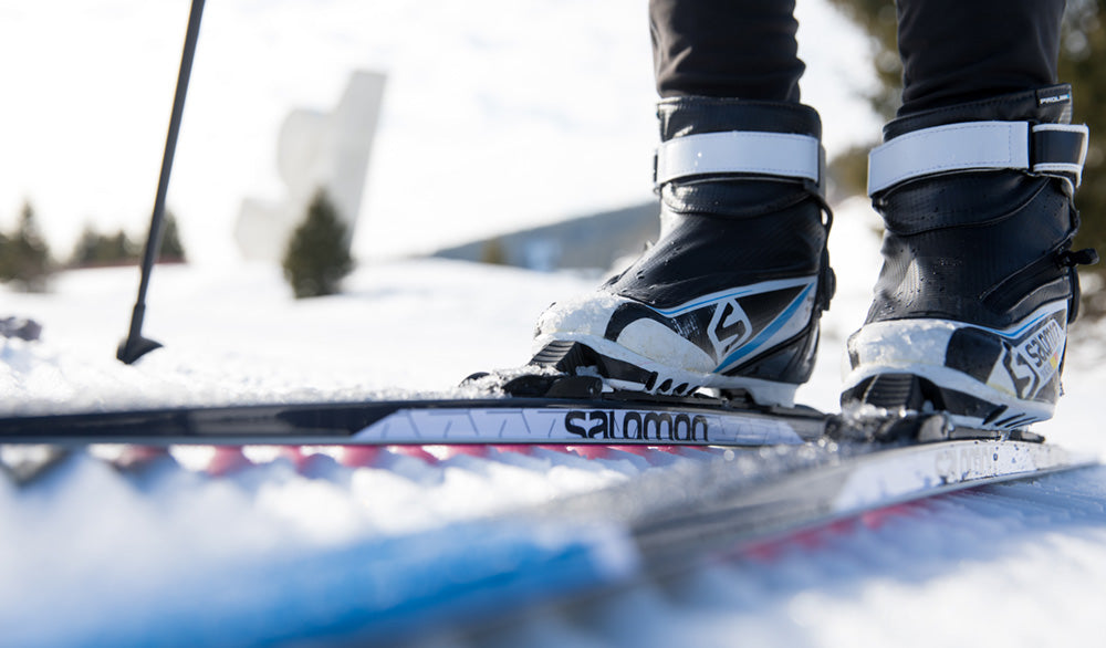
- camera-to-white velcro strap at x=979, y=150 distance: 576 millimetres
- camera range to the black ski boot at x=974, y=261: 560 millimetres
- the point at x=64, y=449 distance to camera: 382 millimetres
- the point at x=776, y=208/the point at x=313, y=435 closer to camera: the point at x=313, y=435
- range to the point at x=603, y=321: 561 millimetres
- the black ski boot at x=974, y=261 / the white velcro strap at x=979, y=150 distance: 74 millimetres
